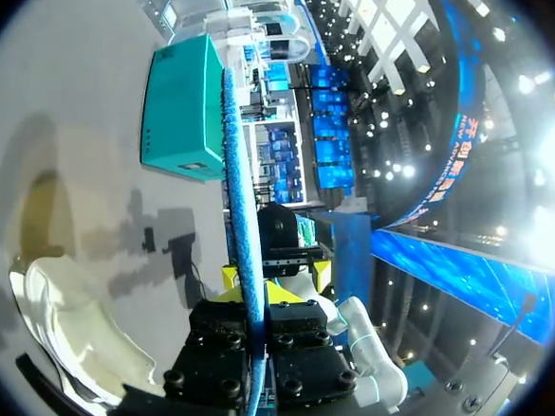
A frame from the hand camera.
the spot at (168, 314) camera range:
0.35m.
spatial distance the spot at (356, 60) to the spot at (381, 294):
7.37m.
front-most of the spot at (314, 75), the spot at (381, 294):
The spot at (381, 294).
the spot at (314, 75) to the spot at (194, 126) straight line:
7.19m.
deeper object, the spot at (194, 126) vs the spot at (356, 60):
The spot at (356, 60).
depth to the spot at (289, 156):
6.14m.
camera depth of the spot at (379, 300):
5.00m.
